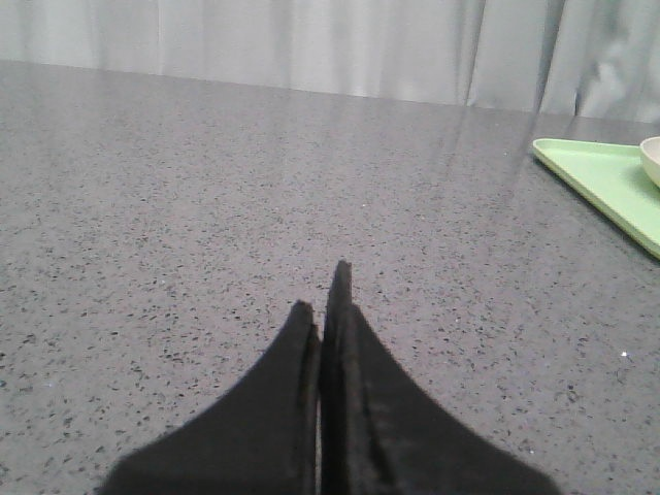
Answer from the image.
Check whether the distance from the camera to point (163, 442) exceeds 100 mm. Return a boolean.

false

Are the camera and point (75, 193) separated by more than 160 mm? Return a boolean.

true

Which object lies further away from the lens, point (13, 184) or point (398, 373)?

point (13, 184)

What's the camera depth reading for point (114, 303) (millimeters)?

244 mm

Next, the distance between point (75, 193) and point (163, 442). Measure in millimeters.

329 mm

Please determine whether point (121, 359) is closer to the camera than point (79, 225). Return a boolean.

true

